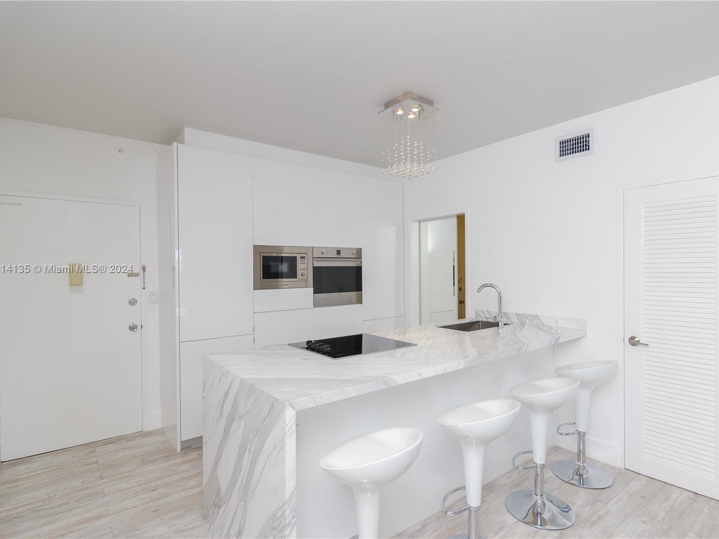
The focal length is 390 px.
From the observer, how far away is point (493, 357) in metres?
2.15

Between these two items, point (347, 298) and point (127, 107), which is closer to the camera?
point (127, 107)

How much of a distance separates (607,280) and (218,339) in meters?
3.11

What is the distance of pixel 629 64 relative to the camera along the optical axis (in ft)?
7.42

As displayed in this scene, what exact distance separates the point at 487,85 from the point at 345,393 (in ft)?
6.99

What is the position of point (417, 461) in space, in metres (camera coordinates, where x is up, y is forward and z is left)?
(-1.07, 2.18, -0.32)

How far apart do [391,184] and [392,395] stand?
2978 mm

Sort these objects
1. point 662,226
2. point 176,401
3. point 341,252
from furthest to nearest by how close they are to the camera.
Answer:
point 341,252
point 176,401
point 662,226

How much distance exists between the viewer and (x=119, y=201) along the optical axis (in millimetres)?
3593

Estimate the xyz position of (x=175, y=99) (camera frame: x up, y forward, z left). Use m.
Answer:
(1.17, 2.77, 1.27)

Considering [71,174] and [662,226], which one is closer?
[662,226]

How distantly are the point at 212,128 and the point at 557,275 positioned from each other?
3.13 meters

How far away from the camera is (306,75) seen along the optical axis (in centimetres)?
240

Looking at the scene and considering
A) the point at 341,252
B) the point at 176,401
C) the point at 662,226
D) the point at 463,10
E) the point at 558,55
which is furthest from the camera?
the point at 341,252

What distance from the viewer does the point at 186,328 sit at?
10.4 feet

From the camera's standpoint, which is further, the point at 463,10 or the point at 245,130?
the point at 245,130

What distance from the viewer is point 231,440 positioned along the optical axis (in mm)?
1962

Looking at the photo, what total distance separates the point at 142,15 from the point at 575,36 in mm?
2109

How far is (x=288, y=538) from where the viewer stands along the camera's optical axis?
150 centimetres

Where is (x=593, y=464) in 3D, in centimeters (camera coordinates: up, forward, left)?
(-144, 287, -174)

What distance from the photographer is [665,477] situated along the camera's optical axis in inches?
102

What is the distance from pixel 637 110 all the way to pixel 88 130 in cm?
432

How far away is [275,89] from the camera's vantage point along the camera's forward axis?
8.53 ft
